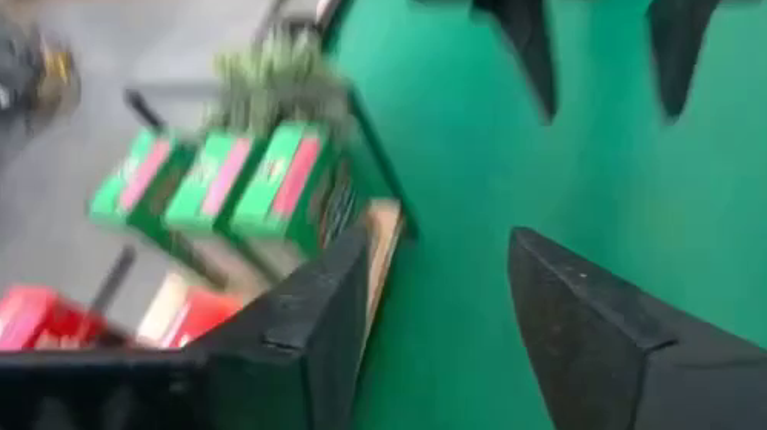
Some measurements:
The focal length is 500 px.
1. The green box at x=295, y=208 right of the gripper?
no
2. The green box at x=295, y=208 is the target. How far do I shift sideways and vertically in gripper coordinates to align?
left by 66 millimetres, then down by 65 millimetres
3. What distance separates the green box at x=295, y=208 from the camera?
281 millimetres
